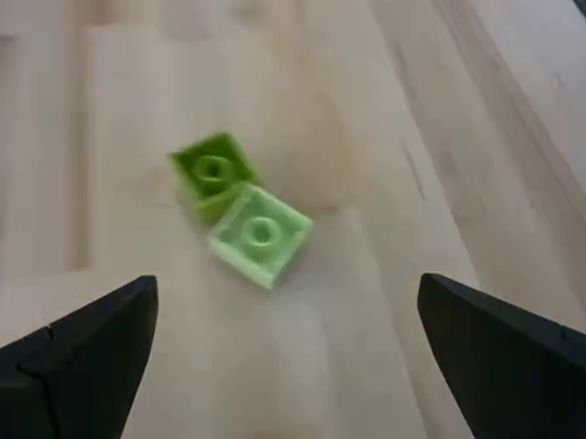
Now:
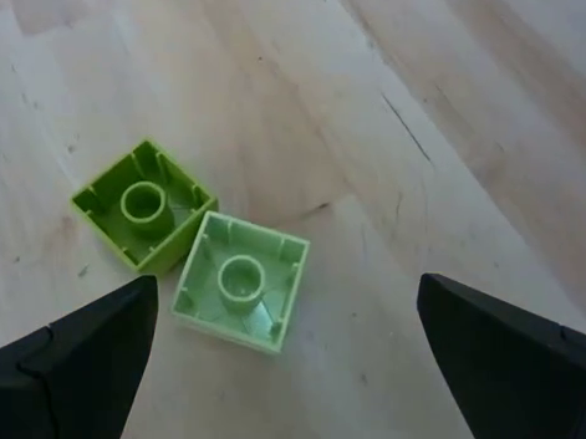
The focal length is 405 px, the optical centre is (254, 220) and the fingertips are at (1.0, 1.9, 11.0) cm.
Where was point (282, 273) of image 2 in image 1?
[288, 236]
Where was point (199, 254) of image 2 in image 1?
[238, 209]
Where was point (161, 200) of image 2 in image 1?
[223, 170]
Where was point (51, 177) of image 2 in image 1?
[159, 137]
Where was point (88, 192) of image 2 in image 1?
[182, 152]
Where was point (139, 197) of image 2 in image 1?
[209, 165]
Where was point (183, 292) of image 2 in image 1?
[226, 229]
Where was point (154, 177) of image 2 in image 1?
[225, 155]
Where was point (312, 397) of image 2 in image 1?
[285, 326]
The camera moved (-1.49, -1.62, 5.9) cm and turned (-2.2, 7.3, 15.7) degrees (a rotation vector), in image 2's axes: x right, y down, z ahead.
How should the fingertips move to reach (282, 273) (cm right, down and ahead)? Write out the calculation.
Same point in image 1: (288, 236)
Lens distortion: small
With the camera's turn undone = (288, 236) rotated by (2.2, -7.3, -15.7) degrees = (238, 218)
Disparity in y = 218 - 273 = -55 px
Pixels from centre = 218 - 220 = -2 px
Depth = (focal length · move down - pixels from centre · move ahead) / disparity = (405 · (-1.62) - (-2) · 5.9) / (-55) = (-656.1 - (-11.8)) / (-55) = -644.3 / (-55) = 11.7 cm
Right of the camera = (x - centre x) · depth / focal length = (282 - 254) · 11.7 / 405 = 0.8 cm
Down from the camera = (y - centre y) · depth / focal length = (273 - 220) · 11.7 / 405 = 1.5 cm
Offset = (right, down, depth) - fingertips = (0.8, 1.5, 11.7) - (1.0, 1.9, 11.0) = (-0.2, -0.4, 0.7) cm
Would closing now pinch that exact spot? maybe
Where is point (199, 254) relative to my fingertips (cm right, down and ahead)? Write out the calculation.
Same point in image 1: (238, 209)
Lens distortion: small
With the camera's turn undone = (238, 209) rotated by (2.2, -7.3, -15.7) degrees = (182, 205)
Disparity in y = 205 - 254 = -49 px
Pixels from centre = 205 - 220 = -15 px
Depth = (focal length · move down - pixels from centre · move ahead) / disparity = (405 · (-1.62) - (-15) · 5.9) / (-49) = (-656.1 - (-88.5)) / (-49) = -567.6 / (-49) = 11.6 cm
Right of the camera = (x - centre x) · depth / focal length = (199 - 254) · 11.6 / 405 = -1.6 cm
Down from the camera = (y - centre y) · depth / focal length = (254 - 220) · 11.6 / 405 = 1.0 cm
Offset = (right, down, depth) - fingertips = (-1.6, 1.0, 11.6) - (1.0, 1.9, 11.0) = (-2.6, -0.9, 0.6) cm
Would closing now pinch that exact spot? maybe
